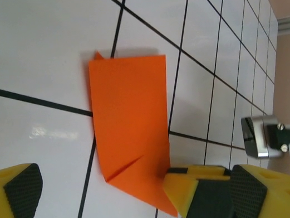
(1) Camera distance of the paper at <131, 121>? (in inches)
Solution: Approximately 7.9in.
